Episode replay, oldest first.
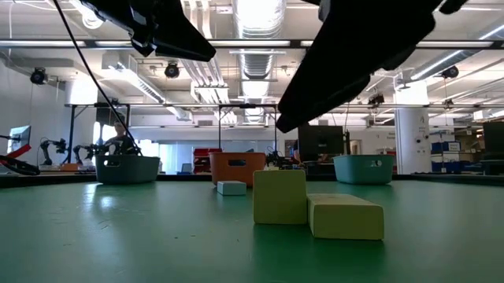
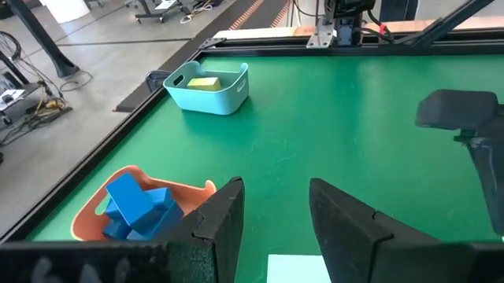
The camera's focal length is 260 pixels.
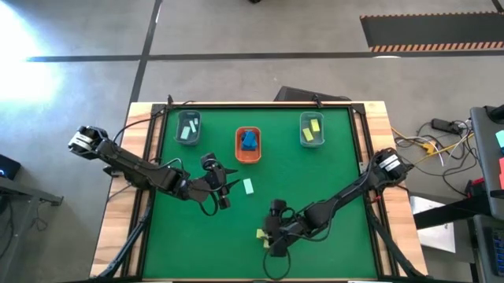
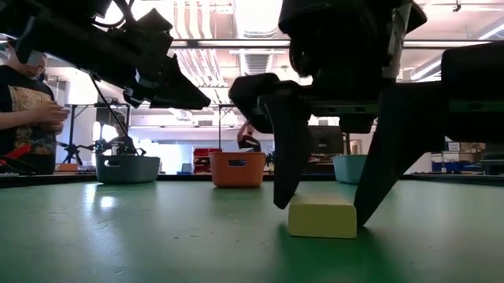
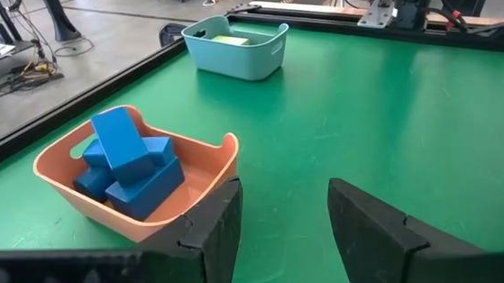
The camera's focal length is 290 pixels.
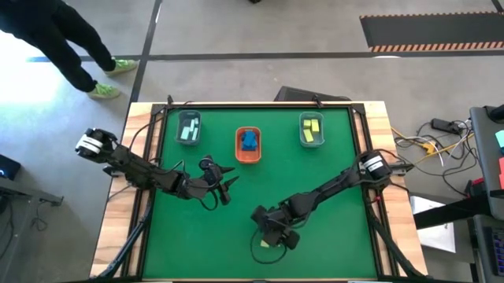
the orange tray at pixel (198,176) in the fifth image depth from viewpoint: 0.285 metres
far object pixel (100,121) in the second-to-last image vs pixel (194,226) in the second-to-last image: pixel (100,121) in the second-to-last image
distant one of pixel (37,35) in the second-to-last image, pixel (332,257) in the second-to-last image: pixel (37,35) in the second-to-last image
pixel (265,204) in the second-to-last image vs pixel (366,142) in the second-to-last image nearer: pixel (265,204) in the second-to-last image
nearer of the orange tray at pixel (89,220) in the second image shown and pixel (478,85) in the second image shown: the orange tray at pixel (89,220) in the second image shown
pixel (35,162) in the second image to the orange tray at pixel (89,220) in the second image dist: 2.277 metres
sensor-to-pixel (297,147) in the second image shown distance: 0.379 metres
